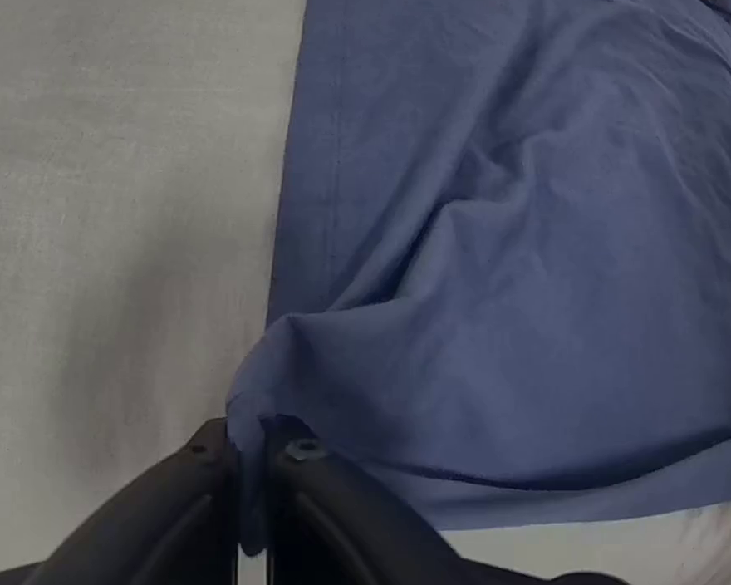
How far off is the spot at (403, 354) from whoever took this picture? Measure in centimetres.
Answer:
Roughly 14.8 centimetres.
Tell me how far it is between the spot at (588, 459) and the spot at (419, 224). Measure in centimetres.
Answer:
The distance is about 10.9 centimetres.
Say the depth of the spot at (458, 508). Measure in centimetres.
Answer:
14.6 centimetres or so.
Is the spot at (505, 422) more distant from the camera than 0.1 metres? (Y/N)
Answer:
Y
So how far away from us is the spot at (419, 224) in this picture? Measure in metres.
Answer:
Roughly 0.164 metres from the viewpoint.
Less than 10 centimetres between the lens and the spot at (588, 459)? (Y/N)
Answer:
N
